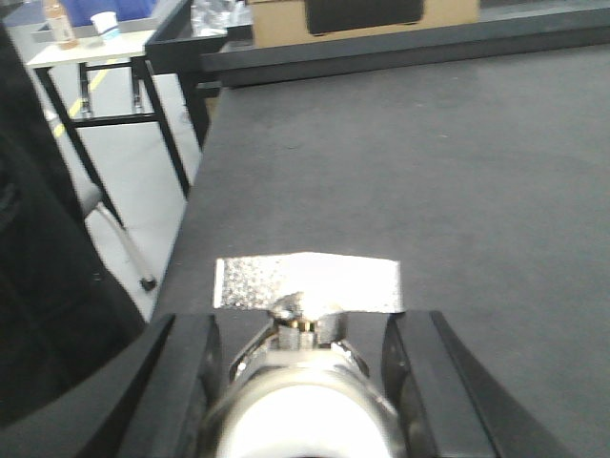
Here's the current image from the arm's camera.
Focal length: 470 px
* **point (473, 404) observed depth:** 79 millimetres.
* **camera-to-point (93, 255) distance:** 563 millimetres.
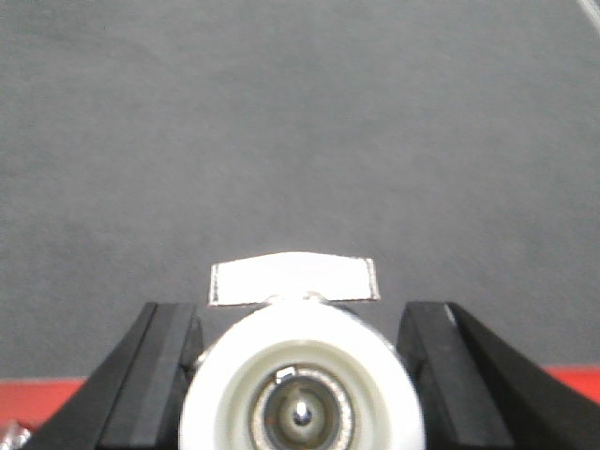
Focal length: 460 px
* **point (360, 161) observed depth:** 537 millimetres.
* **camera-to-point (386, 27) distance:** 700 millimetres.
